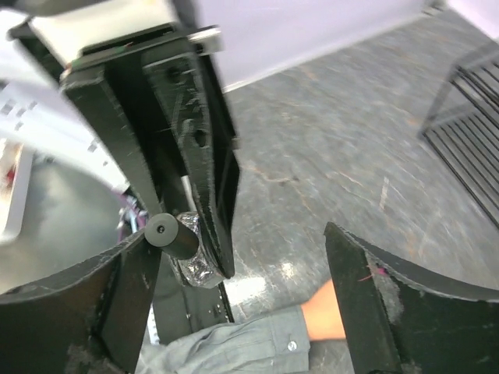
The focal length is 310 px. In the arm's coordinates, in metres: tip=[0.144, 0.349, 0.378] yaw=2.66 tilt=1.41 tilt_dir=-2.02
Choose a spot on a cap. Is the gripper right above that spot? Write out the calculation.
Cap: at (174, 237)
Spot straight below the gripper: (288, 319)
Offset right in the picture ≈ -0.024 m
Offset up in the picture ≈ -0.012 m (measured parallel to the ground, though from here the point appears above the landing spot)
Picture right, in the arm's axes = (cos(yaw), sin(yaw)) = (cos(2.66), sin(2.66)) = (-0.886, 0.463)
Picture up, in the arm's axes = (-sin(yaw), cos(yaw)) = (-0.463, -0.886)
Move = offset right × picture right + offset up × picture up = -0.024 × (-0.886, 0.463) + (-0.012) × (-0.463, -0.886) = (0.027, 0.000) m
New position = tip + move = (0.144, 0.349) + (0.027, 0.000) = (0.171, 0.349) m
Distance to move = √(0.027² + 0.000²) = 0.027 m
Lined up (within 0.02 m)? 0.027 ≥ 0.02, so no
